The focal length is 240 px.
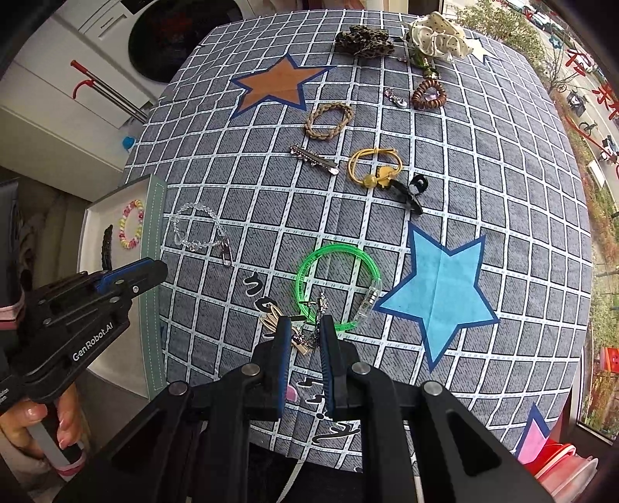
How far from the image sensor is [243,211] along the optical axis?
25.2cm

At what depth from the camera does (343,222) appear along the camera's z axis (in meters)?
0.225

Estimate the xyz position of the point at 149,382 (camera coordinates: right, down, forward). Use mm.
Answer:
(-186, 144, 219)

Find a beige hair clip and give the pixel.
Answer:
(271, 319)

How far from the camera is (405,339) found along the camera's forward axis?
19.9cm

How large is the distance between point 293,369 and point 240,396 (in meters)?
0.170

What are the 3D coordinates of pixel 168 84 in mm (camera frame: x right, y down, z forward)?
(-293, -392, 345)

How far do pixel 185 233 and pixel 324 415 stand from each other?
10.15 inches

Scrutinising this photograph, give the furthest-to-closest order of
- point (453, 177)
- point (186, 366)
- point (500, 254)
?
point (186, 366) → point (453, 177) → point (500, 254)

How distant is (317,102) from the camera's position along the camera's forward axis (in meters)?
0.252

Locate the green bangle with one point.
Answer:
(336, 286)

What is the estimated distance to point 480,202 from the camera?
19.5 cm

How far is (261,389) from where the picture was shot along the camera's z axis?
0.222ft

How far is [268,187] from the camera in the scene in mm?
249

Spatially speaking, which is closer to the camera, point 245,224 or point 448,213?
point 448,213

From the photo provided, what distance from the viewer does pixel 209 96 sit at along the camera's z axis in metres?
0.301

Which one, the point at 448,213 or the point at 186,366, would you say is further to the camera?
the point at 186,366

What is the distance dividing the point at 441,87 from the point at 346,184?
0.659 ft

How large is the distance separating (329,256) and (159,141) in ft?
1.163
